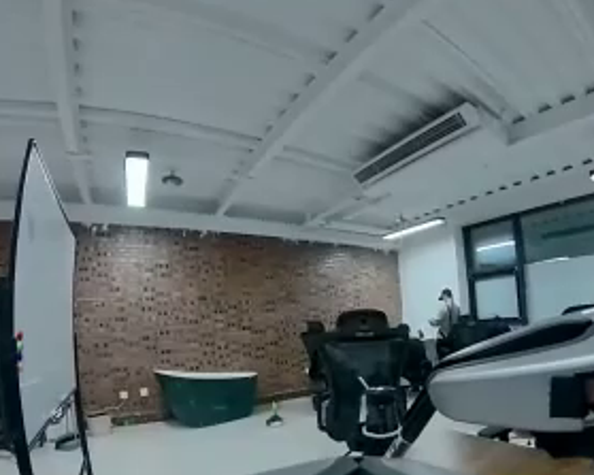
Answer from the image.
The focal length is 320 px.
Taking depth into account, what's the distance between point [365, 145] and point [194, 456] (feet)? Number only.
11.4

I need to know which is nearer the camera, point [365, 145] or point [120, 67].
point [120, 67]

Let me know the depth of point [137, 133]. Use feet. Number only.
9.9

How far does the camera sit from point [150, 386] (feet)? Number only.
12.1

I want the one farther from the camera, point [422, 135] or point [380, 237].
point [380, 237]

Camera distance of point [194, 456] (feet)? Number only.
8.0

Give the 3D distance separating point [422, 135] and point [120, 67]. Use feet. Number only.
7.9

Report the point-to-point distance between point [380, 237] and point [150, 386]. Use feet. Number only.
15.1

